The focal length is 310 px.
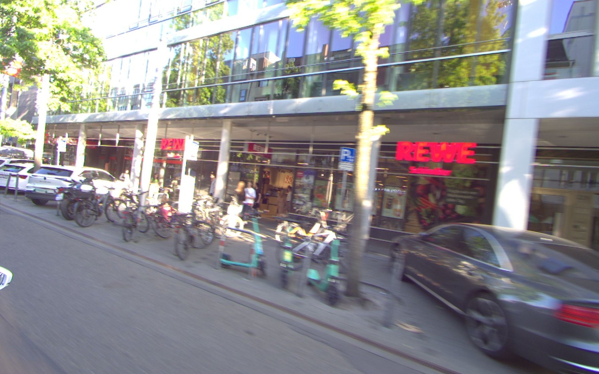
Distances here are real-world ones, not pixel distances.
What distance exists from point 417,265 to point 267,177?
68.5ft

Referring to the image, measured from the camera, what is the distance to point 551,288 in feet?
10.3

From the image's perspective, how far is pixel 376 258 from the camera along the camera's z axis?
29.1 ft

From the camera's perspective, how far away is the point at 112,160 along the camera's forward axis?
1002 inches

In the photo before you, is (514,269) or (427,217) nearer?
(514,269)

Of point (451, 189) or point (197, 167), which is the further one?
point (197, 167)

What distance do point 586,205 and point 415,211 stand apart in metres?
4.89

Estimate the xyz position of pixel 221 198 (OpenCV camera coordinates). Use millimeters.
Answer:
(-3309, 133, 12884)

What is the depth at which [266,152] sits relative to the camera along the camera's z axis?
11.9 meters

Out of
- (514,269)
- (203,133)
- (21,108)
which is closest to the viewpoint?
(514,269)

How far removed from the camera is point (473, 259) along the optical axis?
4356 mm

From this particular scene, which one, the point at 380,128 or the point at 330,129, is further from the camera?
the point at 330,129

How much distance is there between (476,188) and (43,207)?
51.5 ft

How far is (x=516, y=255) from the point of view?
3836mm

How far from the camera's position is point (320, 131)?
11.9 metres

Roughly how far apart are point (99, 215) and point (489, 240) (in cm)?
985

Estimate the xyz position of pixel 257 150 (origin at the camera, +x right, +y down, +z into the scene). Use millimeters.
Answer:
(-1930, -1932, 13738)

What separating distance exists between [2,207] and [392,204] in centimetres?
1385

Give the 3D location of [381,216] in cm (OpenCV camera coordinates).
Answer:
(321, 80, 1232)

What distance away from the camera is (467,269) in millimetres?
4345

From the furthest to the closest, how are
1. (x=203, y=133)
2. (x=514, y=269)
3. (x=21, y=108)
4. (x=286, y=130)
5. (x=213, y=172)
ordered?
(x=21, y=108) > (x=213, y=172) > (x=203, y=133) > (x=286, y=130) > (x=514, y=269)

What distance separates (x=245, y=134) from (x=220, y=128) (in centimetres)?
132

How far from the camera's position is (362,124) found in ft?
17.5
